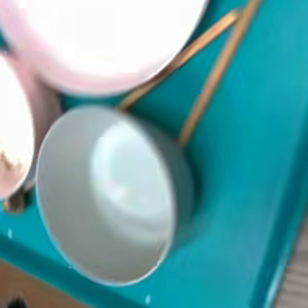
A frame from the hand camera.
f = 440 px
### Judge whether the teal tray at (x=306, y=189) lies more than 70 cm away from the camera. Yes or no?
no

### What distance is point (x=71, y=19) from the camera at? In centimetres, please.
33.1 cm

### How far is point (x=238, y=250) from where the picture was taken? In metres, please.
0.309 m

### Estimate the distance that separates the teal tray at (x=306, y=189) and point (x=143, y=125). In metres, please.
0.109 m

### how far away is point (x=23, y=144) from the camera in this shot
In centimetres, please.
36.6 cm

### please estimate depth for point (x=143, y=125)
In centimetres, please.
27.8 cm

